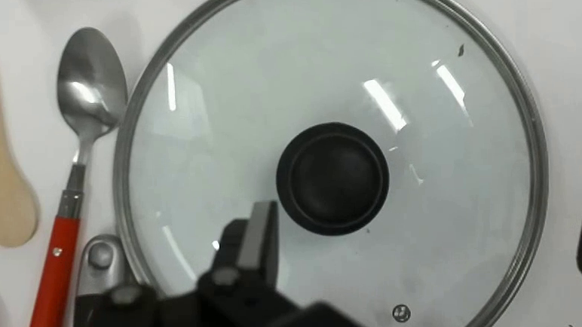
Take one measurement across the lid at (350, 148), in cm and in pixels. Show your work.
True size ≈ 25.2 cm
Opposite edges: (132, 99), (546, 193)
Size in the image = √((546 - 132)² + (193 - 99)²) = 425 px
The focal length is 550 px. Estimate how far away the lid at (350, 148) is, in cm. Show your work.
Depth = focal length × true size / size in the image = 550 × 25.2 / 425 = 32.6 cm
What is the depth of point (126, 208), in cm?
32.5
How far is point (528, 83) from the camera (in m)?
0.33
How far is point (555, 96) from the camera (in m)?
0.33
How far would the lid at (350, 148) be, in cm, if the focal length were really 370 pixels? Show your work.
Depth = focal length × true size / size in the image = 370 × 25.2 / 425 = 21.9 cm
